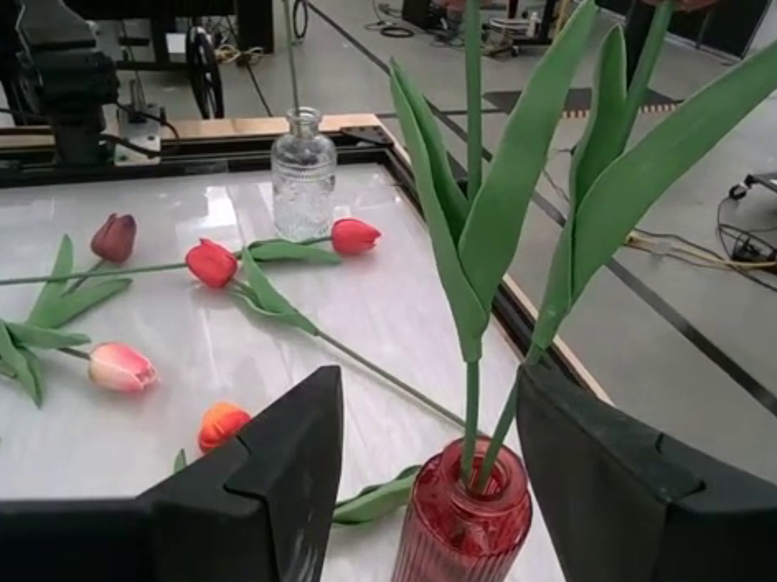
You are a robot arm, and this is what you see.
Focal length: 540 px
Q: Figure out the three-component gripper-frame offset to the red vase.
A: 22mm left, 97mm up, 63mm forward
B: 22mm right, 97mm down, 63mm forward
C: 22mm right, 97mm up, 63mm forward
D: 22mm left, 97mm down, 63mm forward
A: B
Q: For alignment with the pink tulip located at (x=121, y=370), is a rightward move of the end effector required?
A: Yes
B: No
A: B
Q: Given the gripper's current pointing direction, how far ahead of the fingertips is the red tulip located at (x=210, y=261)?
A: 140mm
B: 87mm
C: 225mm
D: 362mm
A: D
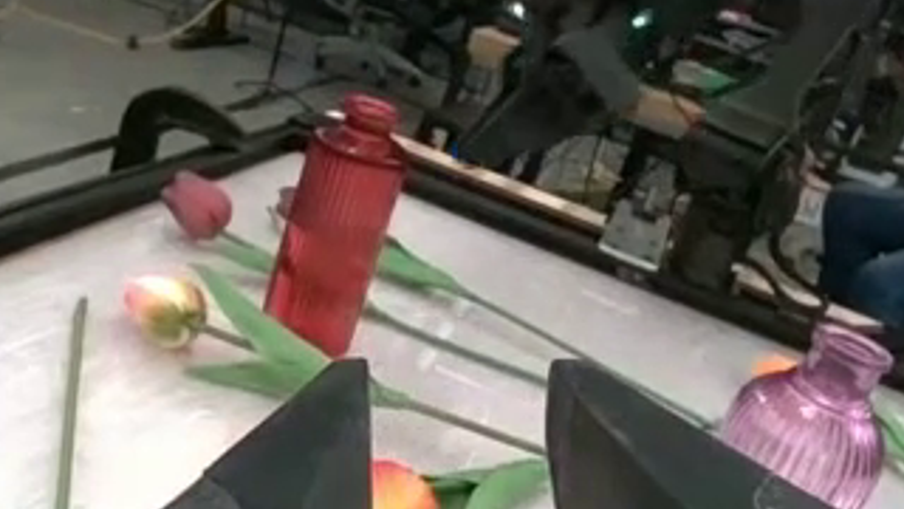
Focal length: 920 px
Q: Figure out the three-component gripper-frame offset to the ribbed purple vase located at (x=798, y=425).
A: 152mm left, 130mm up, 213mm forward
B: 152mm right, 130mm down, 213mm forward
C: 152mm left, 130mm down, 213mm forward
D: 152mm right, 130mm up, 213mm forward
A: B
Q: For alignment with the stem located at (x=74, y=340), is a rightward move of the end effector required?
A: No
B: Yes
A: A
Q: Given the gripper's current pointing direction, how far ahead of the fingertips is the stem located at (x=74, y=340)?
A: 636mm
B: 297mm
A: B
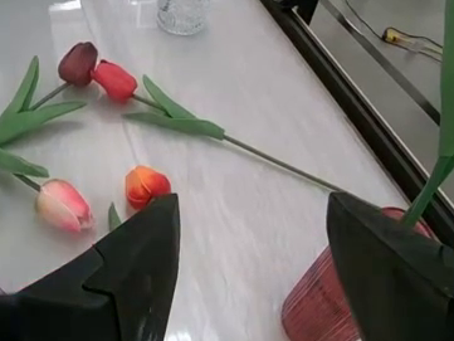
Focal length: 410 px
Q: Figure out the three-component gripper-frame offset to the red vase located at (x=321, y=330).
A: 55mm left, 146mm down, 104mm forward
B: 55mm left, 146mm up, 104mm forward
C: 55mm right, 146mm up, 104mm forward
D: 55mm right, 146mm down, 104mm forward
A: D
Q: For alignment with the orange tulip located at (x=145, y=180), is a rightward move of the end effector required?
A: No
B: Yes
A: A
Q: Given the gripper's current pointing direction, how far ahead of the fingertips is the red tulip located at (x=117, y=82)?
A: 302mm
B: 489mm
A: A
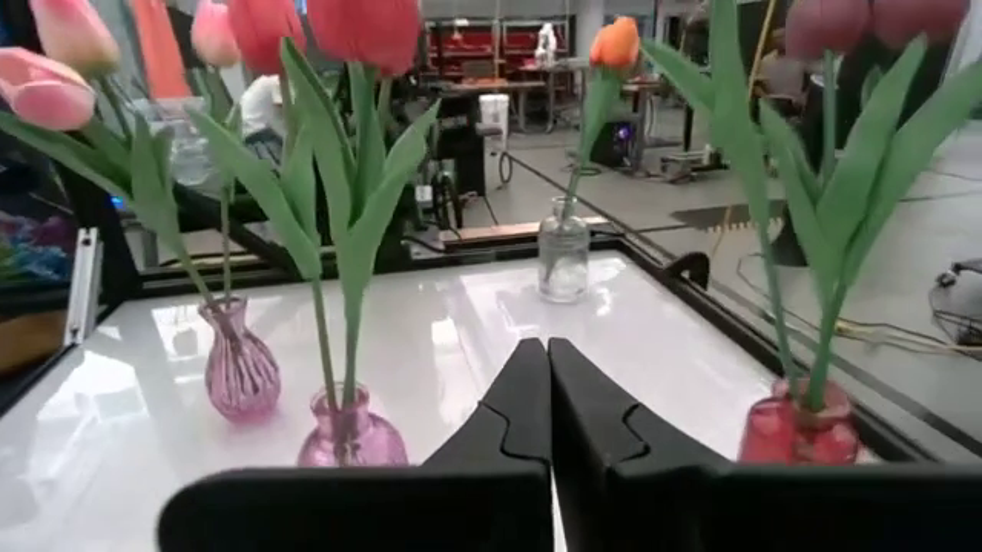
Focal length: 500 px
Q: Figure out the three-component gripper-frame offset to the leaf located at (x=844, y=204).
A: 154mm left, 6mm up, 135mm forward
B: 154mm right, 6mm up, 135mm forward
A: B
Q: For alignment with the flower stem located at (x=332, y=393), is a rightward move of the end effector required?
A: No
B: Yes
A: A
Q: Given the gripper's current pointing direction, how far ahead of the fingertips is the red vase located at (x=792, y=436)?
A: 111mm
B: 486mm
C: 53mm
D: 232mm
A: A
